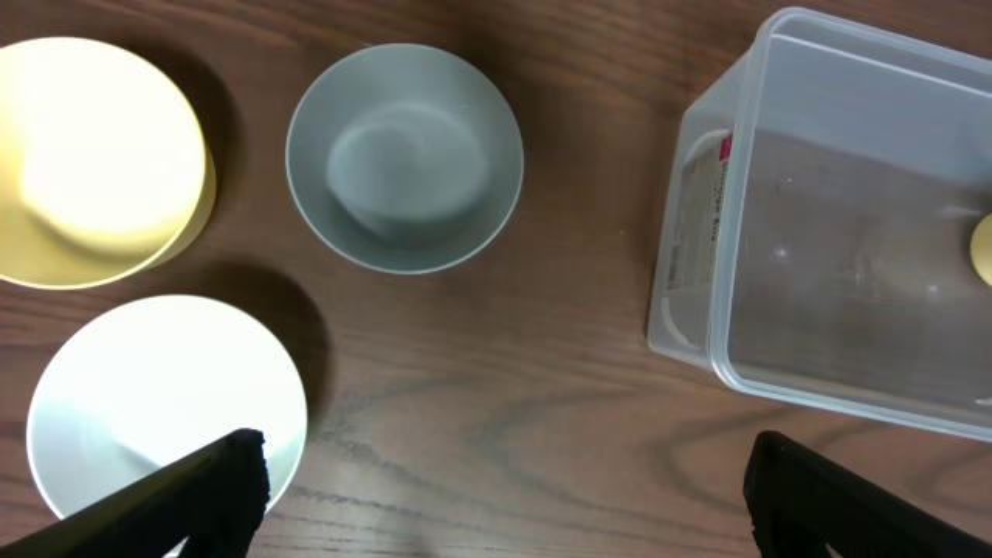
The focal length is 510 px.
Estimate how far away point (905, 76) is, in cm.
26.3
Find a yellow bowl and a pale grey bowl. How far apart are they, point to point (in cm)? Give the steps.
Yellow bowl: pixel (109, 186), depth ≈ 27.6 cm
Pale grey bowl: pixel (405, 146), depth ≈ 30.1 cm
Difference in the image plane ≈ 16.2 cm
Depth difference = 30.1 - 27.6 = 2.5 cm
Distance = sqrt(difference in the image plane^2 + depth difference^2) = sqrt(16.2^2 + 2.5^2) = 16.4 cm
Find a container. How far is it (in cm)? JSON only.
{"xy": [822, 299], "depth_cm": 33.7}
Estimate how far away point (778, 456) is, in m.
0.084
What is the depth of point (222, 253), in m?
0.283
